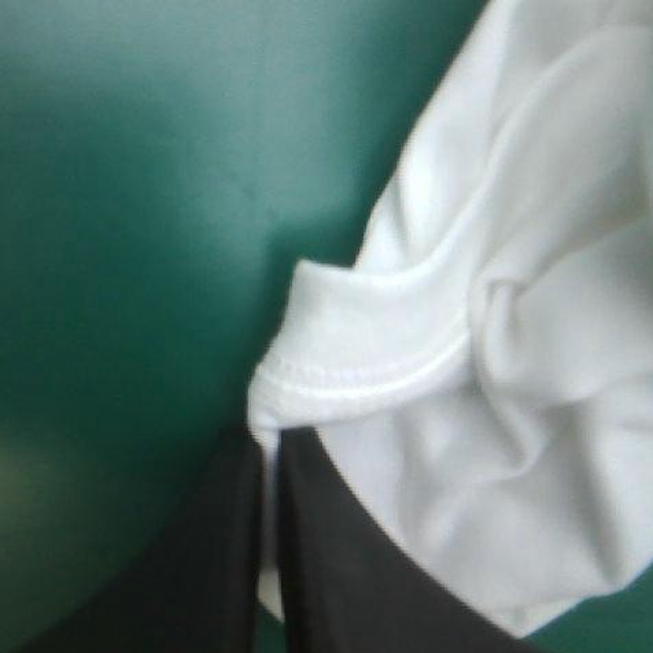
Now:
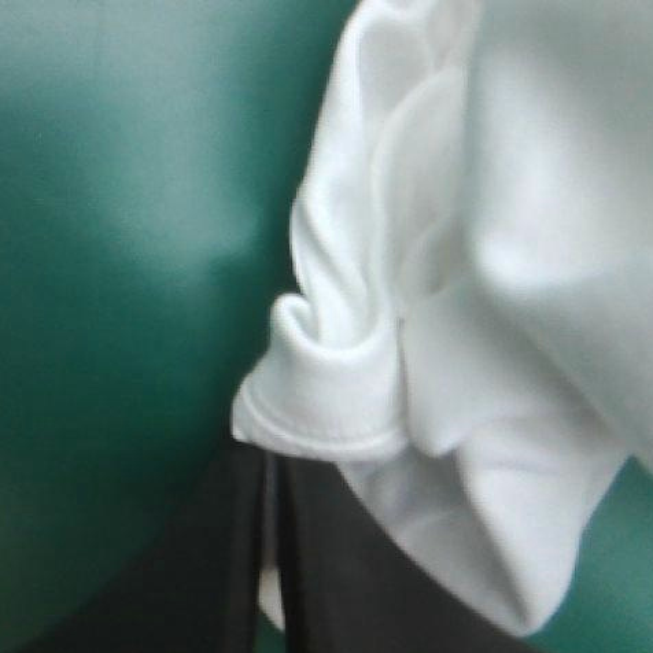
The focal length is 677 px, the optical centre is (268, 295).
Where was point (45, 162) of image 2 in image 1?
[146, 132]
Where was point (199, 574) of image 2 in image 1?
on the gripper
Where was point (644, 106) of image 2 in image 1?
out of view
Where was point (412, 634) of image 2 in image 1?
on the gripper
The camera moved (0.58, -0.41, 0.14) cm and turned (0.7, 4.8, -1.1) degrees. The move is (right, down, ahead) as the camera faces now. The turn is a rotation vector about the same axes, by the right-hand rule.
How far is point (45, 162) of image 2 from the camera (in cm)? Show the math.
Match in image 1: (146, 132)
Lens distortion: small
With the camera's turn undone = (146, 132) rotated by (-0.7, -4.8, 1.1) degrees = (90, 135)
Disparity in x = 90 - 45 = 45 px
Pixels from centre = 90 - 268 = -178 px
Depth = (focal length · move right - pixels from centre · move ahead) / disparity = (677 · 0.58 - (-178) · 0.14) / 45 = (392.66 - (-24.92)) / 45 = 417.58 / 45 = 9.3 cm
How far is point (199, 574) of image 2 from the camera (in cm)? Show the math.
Match in image 1: it moves with the camera, so can't triangulate
Depth by eye ≈ 7.3 cm
